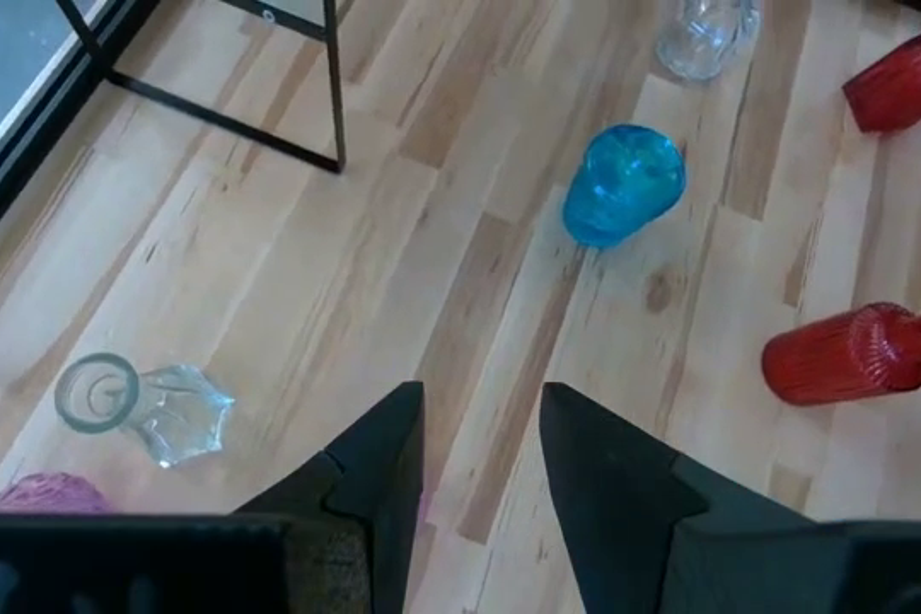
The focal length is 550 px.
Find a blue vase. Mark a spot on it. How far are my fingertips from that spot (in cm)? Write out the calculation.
Where the fingertips would meet: pixel (491, 408), depth ≈ 11.0 cm
Blue vase: pixel (628, 186), depth ≈ 36.5 cm
Ahead = object depth - fingertip depth = 36.5 - 11.0 = 25.5 cm
Right of the fingertips ≈ 11.5 cm
Down from the fingertips ≈ -10.2 cm
Straight-line distance = √(ahead² + right² + down²) = √(25.5² + 11.5² + (-10.2)²) = 29.8 cm
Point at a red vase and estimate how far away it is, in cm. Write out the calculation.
Location: (863, 355)
Edges: (865, 307), (879, 394)
Apparent size = √((879 - 865)² + (394 - 307)²) = 88 px
Actual size ≈ 5.6 cm
Distance from the camera = focal length × actual size / apparent size = 550 × 5.6 / 88 = 35.0 cm
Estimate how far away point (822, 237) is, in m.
0.47
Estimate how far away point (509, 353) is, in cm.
40.9
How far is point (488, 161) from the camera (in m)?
0.45
